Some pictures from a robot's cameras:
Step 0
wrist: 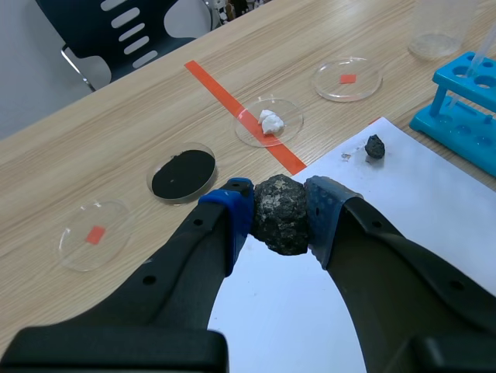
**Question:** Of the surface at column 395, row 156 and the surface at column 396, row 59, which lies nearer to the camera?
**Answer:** surface at column 395, row 156

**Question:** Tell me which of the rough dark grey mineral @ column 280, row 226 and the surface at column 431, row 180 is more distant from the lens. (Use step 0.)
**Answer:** surface at column 431, row 180

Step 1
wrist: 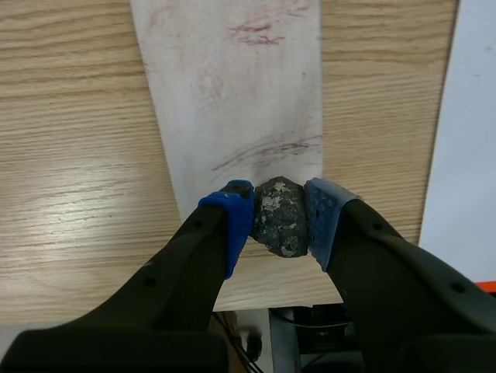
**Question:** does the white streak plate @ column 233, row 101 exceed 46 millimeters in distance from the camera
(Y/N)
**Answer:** Y.

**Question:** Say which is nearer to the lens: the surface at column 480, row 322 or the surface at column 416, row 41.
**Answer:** surface at column 480, row 322

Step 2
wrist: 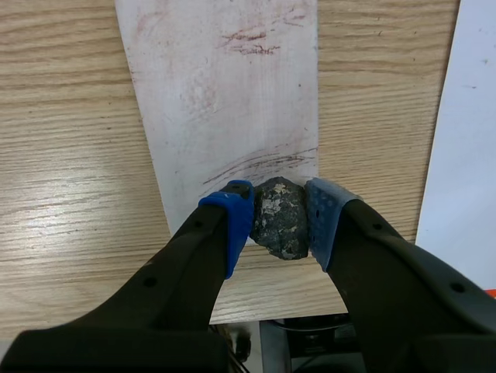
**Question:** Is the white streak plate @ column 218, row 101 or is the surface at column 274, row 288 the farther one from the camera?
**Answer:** surface at column 274, row 288

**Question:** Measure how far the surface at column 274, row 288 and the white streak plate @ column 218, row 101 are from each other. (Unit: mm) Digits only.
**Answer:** 96

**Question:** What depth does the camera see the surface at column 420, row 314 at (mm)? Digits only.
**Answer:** 73

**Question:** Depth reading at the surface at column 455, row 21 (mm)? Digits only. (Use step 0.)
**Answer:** 376

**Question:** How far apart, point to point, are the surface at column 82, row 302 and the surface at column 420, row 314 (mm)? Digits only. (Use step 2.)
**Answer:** 151

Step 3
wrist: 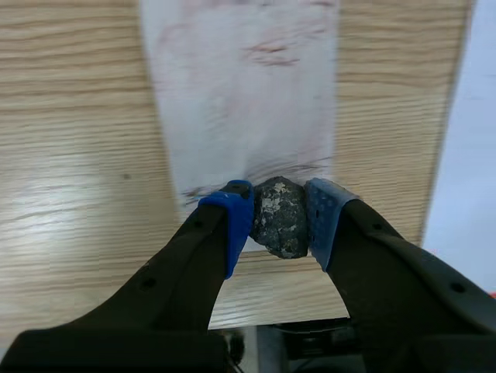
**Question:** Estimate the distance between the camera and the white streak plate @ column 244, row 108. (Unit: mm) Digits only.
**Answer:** 106

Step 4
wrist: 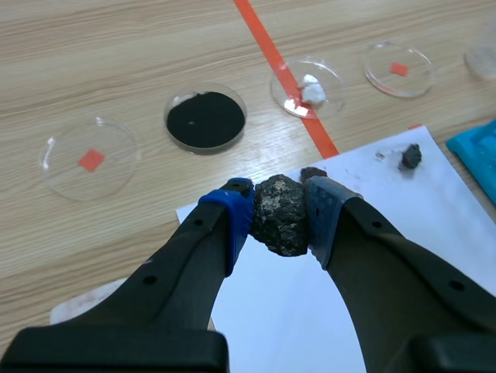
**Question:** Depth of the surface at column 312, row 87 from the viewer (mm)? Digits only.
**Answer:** 340

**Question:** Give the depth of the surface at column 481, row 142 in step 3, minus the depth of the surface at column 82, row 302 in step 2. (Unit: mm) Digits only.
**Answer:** -29

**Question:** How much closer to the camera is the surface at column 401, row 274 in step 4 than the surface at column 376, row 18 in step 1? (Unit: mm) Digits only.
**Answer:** 25

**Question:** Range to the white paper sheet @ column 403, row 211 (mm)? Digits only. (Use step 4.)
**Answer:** 300

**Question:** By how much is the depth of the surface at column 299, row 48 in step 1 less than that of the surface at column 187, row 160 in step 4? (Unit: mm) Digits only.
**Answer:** 206

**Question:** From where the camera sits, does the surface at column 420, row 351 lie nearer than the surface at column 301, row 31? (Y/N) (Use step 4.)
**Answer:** Y.

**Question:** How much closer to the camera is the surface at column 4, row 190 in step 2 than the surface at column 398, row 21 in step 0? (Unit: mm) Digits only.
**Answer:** 349

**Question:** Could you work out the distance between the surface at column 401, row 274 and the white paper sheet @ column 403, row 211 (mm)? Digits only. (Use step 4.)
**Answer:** 246

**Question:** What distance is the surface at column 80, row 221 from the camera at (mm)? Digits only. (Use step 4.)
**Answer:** 267

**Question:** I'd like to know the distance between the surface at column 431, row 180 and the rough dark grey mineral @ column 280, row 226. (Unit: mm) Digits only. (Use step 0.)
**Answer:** 244

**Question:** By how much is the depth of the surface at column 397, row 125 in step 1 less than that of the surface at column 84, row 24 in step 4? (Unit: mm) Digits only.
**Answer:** 248

